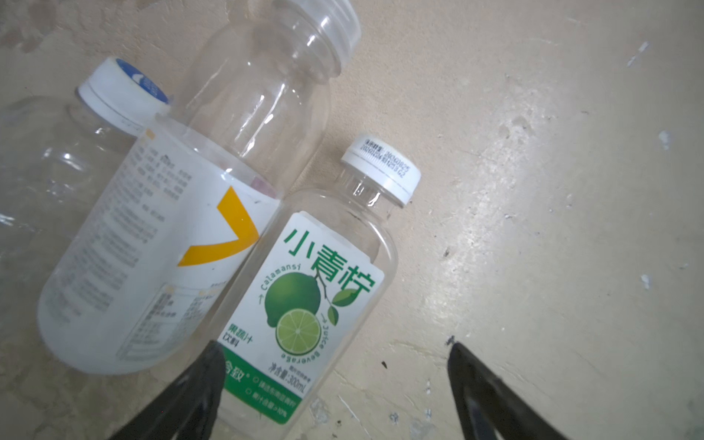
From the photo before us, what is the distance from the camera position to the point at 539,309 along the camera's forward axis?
167 millimetres

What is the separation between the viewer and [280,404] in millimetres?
129

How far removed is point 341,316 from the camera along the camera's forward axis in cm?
12.4

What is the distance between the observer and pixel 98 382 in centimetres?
17.1

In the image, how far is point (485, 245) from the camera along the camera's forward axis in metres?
0.160

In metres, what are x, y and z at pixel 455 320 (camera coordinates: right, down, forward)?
(0.067, 0.061, 0.167)

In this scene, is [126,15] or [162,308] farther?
[126,15]

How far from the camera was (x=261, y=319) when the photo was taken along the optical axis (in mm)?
123

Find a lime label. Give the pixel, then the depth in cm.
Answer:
(321,290), 12.2 cm

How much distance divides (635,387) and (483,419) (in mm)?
172

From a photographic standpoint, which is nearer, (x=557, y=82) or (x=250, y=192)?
(x=250, y=192)

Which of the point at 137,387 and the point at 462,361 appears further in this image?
the point at 137,387

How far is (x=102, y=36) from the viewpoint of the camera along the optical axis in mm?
140

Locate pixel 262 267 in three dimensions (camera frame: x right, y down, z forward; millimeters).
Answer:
(-44, 22, 121)

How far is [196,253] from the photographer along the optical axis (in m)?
0.099

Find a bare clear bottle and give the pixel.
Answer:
(51, 158)

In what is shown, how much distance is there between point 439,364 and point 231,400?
0.127 meters

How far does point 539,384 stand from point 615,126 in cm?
15.6

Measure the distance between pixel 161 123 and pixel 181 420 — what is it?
0.305ft
